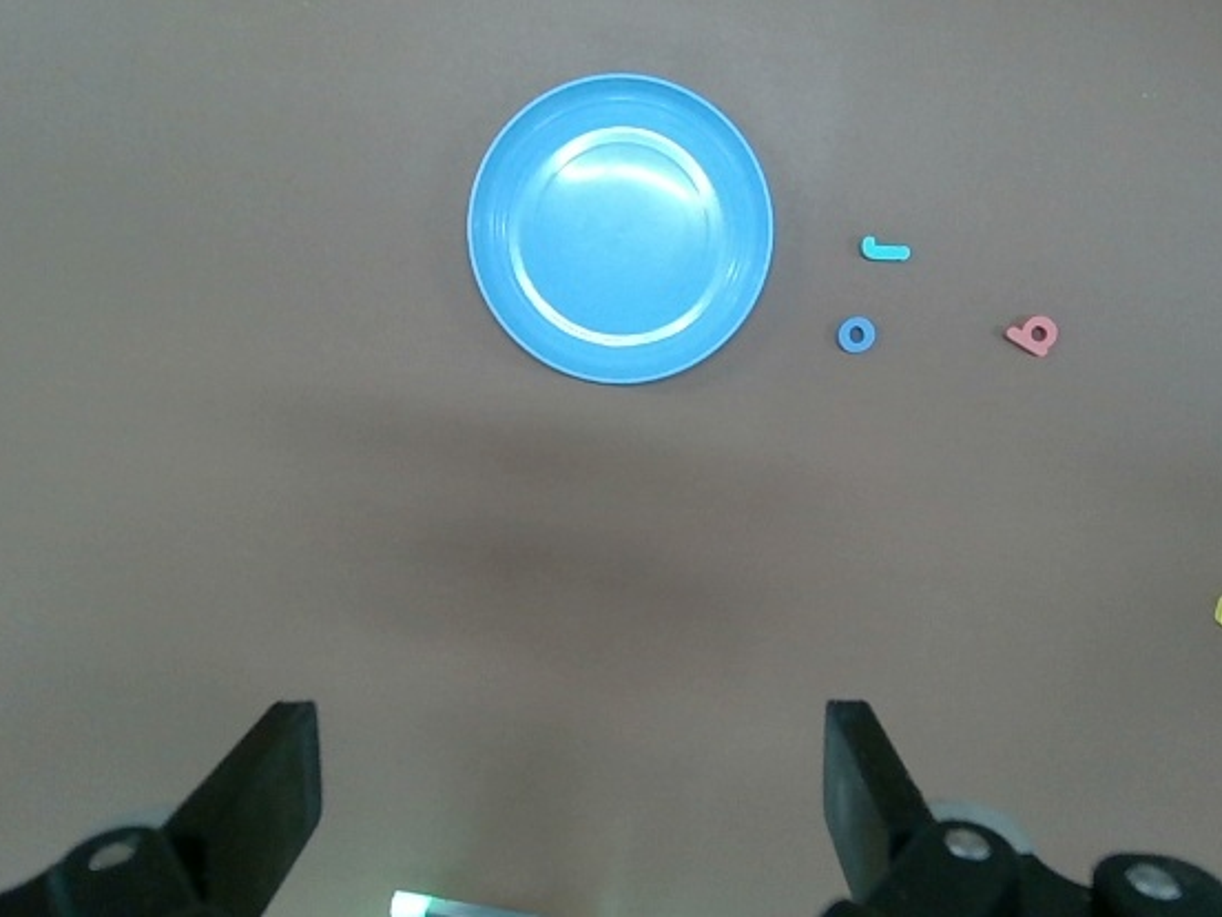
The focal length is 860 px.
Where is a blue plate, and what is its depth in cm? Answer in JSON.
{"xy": [618, 202], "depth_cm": 56.8}
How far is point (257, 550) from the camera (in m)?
0.614
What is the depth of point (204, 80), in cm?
55.7
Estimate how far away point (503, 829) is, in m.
0.655
